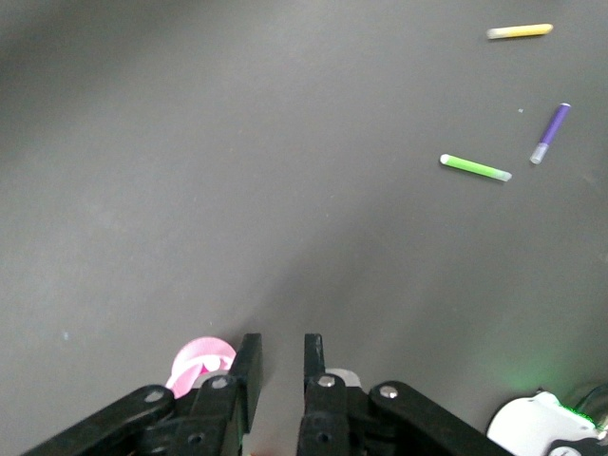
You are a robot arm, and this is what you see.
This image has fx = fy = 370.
Query: distance from camera to pixel (519,42)?
A. 144 mm
B. 303 mm
C. 638 mm
Result: C
Query: Work out how much farther pixel (571,198) lies from the camera than pixel (166,360) does.
A. 126 mm
B. 207 mm
Result: B
Query: Where along the depth axis is pixel (176,303), counting from the camera?
A. 452 mm
B. 98 mm
C. 211 mm
Result: A
Query: Is it pixel (275,393) or pixel (142,394) that's farther from the camera?
A. pixel (275,393)
B. pixel (142,394)
Result: A
Query: For this image, determine the depth of pixel (200,213).
A. 466 mm
B. 324 mm
Result: A
Query: Estimate the distance that separates pixel (519,42) and pixel (200,213).
A. 616 mm
B. 1882 mm
C. 1077 mm
Result: A
